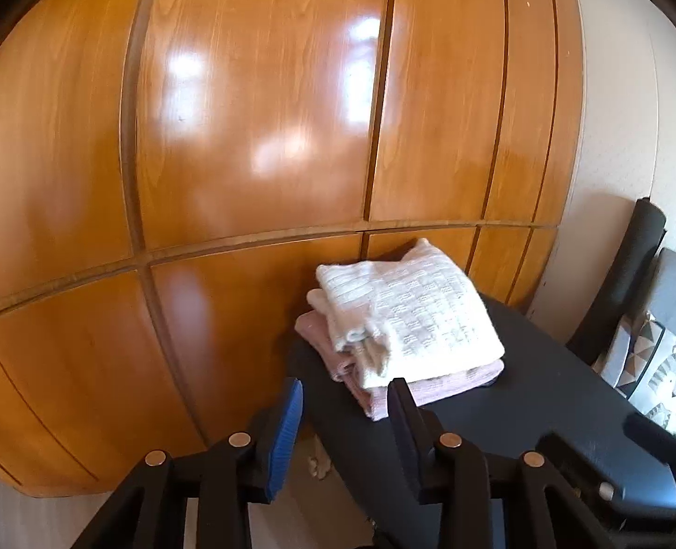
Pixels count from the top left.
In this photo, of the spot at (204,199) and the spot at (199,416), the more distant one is the spot at (199,416).
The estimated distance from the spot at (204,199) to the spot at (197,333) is 221 millimeters.
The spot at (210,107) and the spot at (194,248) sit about 201 millimeters from each other.
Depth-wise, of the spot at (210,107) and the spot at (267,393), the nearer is the spot at (210,107).
